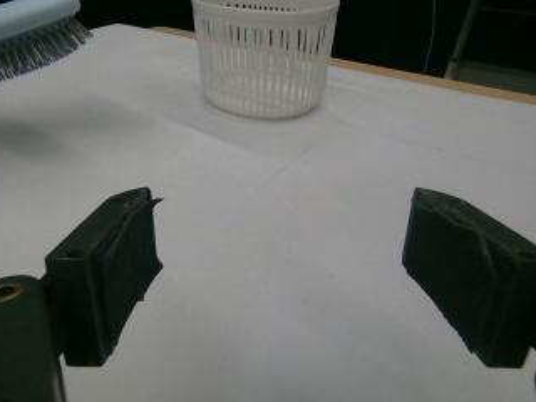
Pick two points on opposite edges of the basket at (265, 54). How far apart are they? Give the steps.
Real size ~ 11.8 cm
Opposite edges: (200, 59), (329, 59)
Apparent size = 329 - 200 = 129 px
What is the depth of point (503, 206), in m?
0.24
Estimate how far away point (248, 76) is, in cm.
31.3
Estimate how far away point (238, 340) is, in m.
0.16
